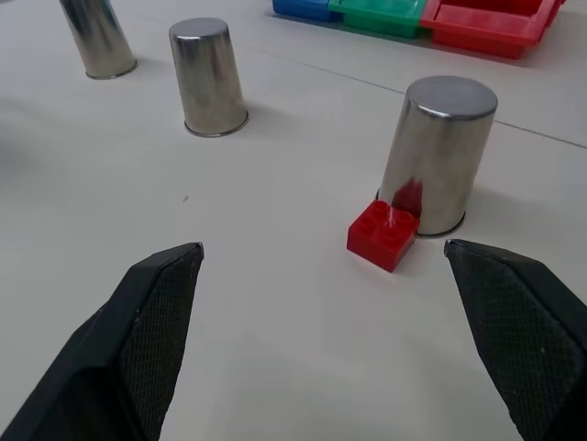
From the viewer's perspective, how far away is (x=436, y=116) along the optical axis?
183 mm

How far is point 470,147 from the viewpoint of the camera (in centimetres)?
19.1

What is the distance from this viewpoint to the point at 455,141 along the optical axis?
0.613 ft

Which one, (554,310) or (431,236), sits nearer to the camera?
(554,310)

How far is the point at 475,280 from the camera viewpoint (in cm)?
8.7

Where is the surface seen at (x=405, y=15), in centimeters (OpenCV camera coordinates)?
(13.6, -23.6, 41.5)

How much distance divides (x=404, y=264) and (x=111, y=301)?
17.9cm

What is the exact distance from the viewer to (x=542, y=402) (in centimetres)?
6.4

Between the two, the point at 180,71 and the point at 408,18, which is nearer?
the point at 180,71

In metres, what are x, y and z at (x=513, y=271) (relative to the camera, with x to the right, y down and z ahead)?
(0.046, 0.011, 0.074)

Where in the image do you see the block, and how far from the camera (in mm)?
[384, 236], 202 mm

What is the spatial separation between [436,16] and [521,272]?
422mm

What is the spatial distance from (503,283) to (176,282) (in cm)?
7.1

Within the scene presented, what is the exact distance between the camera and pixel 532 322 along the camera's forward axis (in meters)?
0.07

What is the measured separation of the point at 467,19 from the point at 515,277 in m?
0.42

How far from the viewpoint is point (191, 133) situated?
1.072 ft

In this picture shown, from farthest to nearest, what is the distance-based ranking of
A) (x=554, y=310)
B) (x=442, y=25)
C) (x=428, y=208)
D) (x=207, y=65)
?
(x=442, y=25) → (x=207, y=65) → (x=428, y=208) → (x=554, y=310)

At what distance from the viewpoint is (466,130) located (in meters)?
0.18
